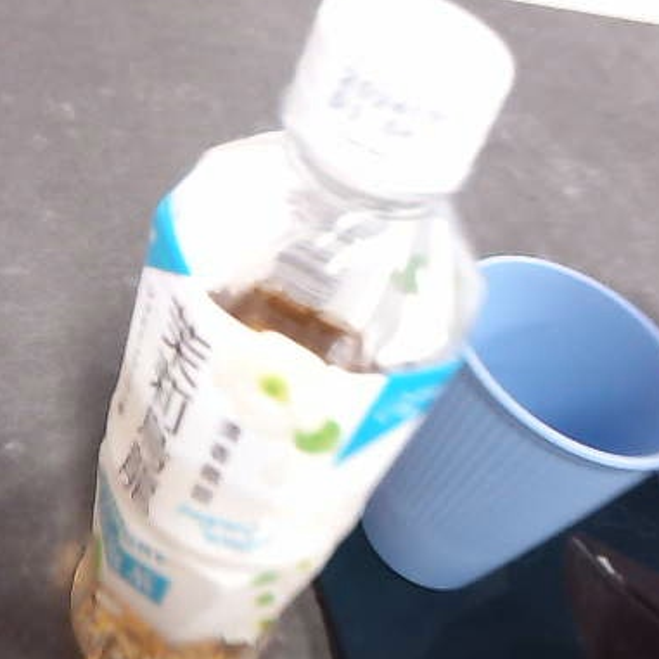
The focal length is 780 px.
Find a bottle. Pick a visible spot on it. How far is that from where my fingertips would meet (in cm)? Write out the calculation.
Where the fingertips would meet: at (287, 563), depth ≈ 12.3 cm
Bottle: at (308, 291), depth ≈ 12.9 cm
Forward = object depth − fingertip depth = 12.9 − 12.3 = 0.6 cm
Right of the fingertips ≈ 0.3 cm
Down from the fingertips ≈ -4.3 cm
Total distance = √(forward² + right² + down²) = √(0.6² + 0.3² + (-4.3)²) = 4.4 cm
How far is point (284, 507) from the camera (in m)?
0.154
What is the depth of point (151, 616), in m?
0.201
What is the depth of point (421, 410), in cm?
14.6
